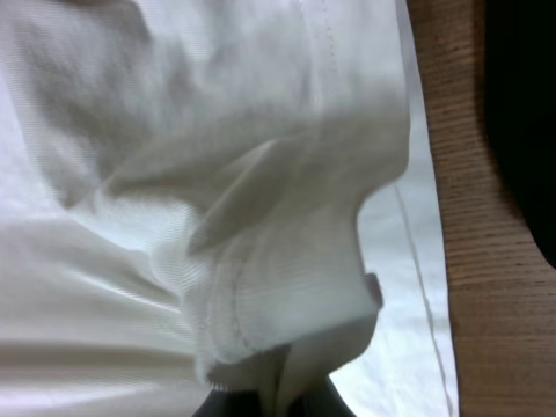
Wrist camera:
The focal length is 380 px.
How far from the camera would you say point x=487, y=38 is?
Answer: 103 mm
Point x=214, y=184 or point x=33, y=336, farther from camera?
Answer: Point x=33, y=336
From this vantage point, how far off is point x=136, y=56?
Answer: 125 mm
How far into the scene is point x=184, y=150, counting from the camera?
Answer: 140 mm
How far would I have to move to get from point x=23, y=101 to point x=277, y=160 in a straight line?
Answer: 99 mm
